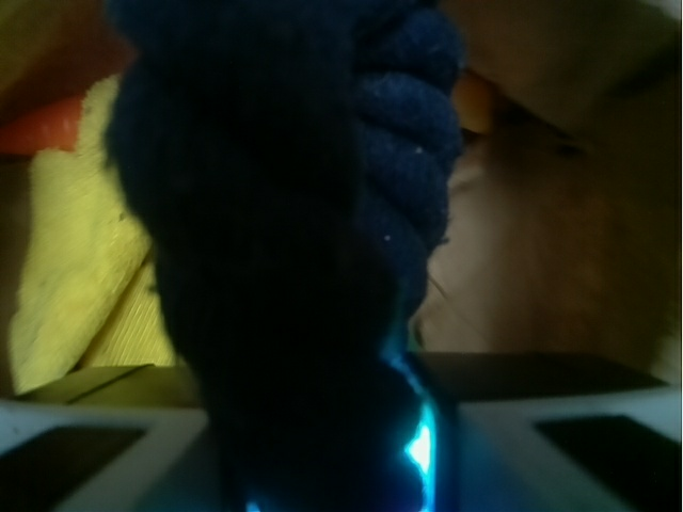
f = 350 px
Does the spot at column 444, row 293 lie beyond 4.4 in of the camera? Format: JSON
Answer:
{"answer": true}
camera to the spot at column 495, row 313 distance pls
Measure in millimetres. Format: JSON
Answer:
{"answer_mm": 154}
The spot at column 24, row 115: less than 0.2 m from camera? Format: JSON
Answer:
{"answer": true}
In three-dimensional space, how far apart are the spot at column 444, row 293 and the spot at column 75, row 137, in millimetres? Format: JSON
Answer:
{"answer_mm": 158}
